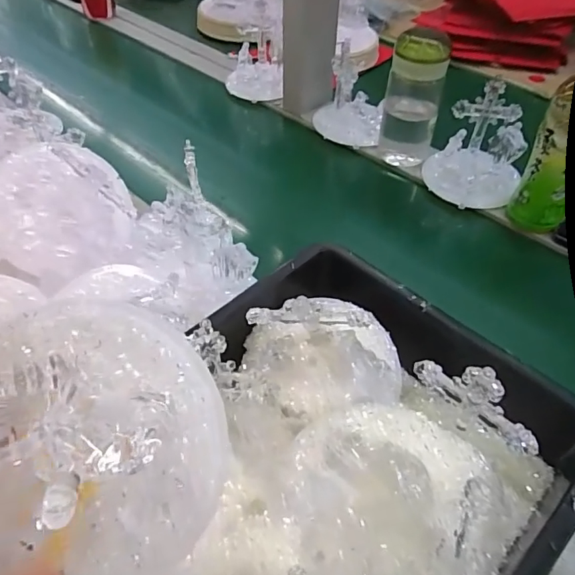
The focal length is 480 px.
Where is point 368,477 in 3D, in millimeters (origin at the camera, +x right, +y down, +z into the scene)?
(49, 115, 292)

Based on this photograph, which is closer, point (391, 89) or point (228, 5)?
point (391, 89)

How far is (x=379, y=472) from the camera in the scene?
0.290m

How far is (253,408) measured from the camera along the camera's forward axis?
0.399m

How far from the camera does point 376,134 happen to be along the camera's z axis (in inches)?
28.42

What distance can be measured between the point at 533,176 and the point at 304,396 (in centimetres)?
38.2

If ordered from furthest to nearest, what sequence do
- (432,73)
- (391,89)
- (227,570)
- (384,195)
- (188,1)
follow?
(188,1) > (384,195) > (391,89) > (432,73) > (227,570)

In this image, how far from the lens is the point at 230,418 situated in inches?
15.56

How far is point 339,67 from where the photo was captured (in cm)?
70.5

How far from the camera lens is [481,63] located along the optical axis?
0.922 metres

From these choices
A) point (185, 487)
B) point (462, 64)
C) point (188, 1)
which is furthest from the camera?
point (188, 1)

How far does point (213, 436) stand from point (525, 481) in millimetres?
265

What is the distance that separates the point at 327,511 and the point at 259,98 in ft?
2.328

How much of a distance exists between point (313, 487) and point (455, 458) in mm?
87

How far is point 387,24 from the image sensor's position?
1.039 metres

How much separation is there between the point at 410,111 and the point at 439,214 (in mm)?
150

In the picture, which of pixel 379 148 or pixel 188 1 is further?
pixel 188 1

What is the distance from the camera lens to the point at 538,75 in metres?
0.878

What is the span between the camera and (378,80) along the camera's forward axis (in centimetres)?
93.7

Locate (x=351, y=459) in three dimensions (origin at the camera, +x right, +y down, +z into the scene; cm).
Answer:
(3.9, 10.6, 29.5)

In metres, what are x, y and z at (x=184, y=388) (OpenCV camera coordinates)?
(-0.045, 0.045, 0.212)

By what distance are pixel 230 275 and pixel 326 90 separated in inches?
18.07

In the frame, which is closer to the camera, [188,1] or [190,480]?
[190,480]
